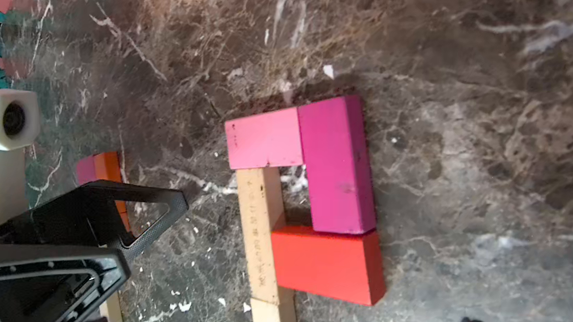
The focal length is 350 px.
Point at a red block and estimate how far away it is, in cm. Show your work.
Location: (327, 264)
Edges: (326, 296), (330, 233)
Apparent size = sqrt((330 - 326)^2 + (296 - 233)^2) = 63 px
Actual size: about 3.1 cm
Depth = focal length * actual size / apparent size = 350 * 3.1 / 63 = 17.2 cm
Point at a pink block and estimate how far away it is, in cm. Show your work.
Location: (334, 142)
Edges: (307, 170), (368, 162)
Apparent size = sqrt((368 - 307)^2 + (170 - 162)^2) = 62 px
Actual size: about 3.0 cm
Depth = focal length * actual size / apparent size = 350 * 3.0 / 62 = 16.9 cm
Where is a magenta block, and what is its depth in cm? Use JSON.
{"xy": [86, 166], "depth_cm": 39.6}
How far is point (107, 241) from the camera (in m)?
0.268
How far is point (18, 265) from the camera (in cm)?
16.5
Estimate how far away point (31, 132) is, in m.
0.220
